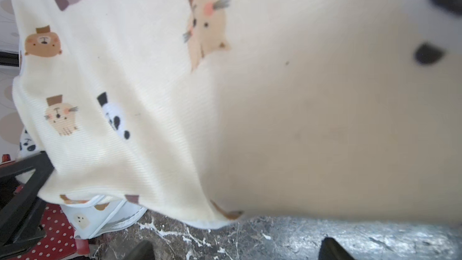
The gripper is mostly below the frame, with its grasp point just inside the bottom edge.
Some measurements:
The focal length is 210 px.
- the cream fabric at pixel [164, 73] distance along gripper axis (cm): 6
- Fingers up or down in cam image for the cream fabric at pixel [164, 73]: up
- the cream fabric at pixel [164, 73] L-R distance from jaws (cm): 4 to the left
